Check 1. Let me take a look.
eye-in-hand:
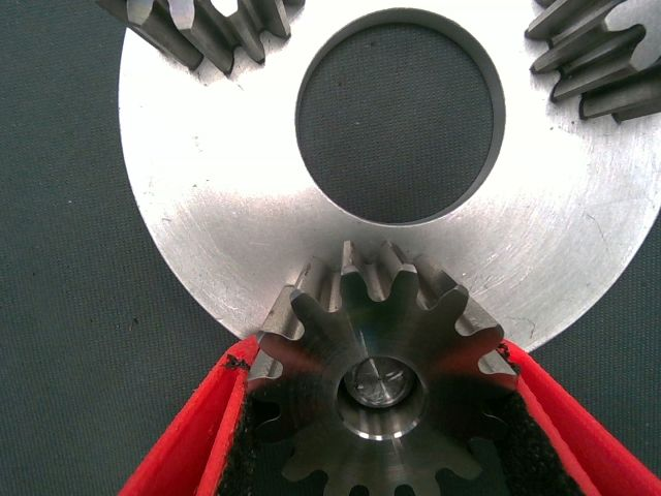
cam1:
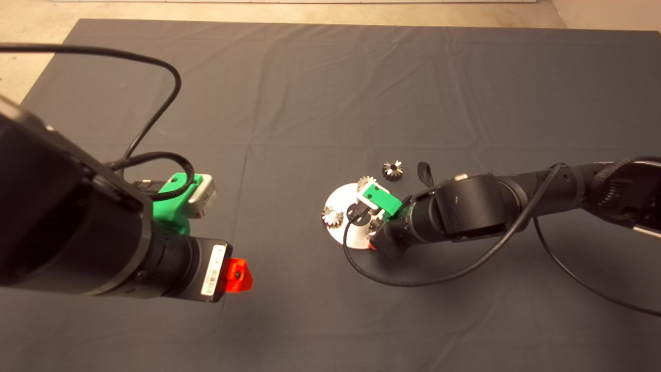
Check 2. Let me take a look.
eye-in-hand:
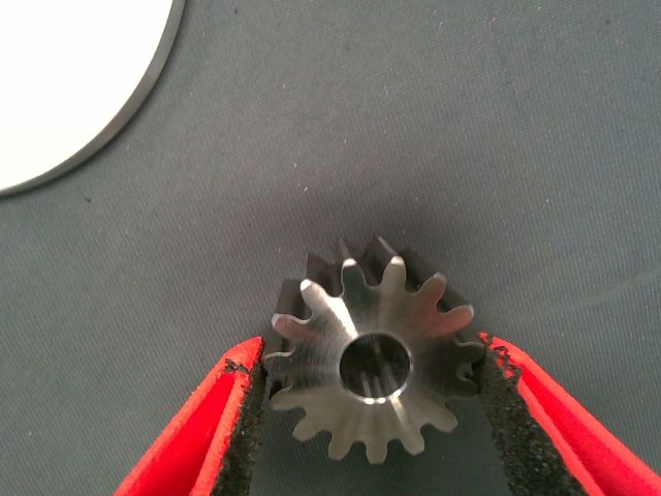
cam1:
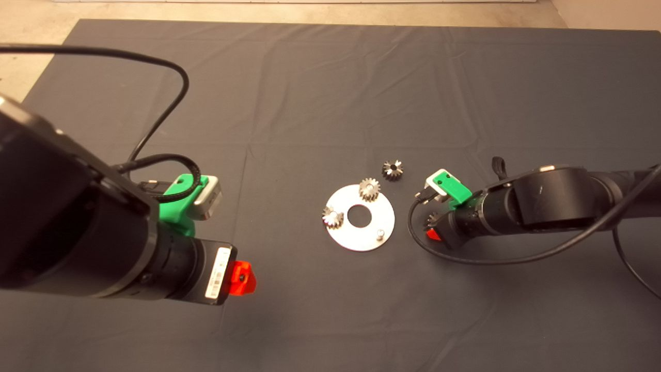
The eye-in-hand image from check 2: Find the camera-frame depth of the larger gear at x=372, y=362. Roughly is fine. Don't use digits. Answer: nine centimetres
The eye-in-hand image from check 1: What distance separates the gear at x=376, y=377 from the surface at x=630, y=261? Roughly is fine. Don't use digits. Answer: eight centimetres
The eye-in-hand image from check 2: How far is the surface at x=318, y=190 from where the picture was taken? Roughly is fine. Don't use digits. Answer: eleven centimetres
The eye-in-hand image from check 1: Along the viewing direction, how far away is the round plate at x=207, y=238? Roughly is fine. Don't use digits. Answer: ten centimetres
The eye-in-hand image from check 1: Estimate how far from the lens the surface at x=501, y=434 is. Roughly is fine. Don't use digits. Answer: seven centimetres
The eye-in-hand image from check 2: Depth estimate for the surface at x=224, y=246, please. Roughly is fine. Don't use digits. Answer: eleven centimetres
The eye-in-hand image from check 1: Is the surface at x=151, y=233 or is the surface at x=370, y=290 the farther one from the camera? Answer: the surface at x=151, y=233
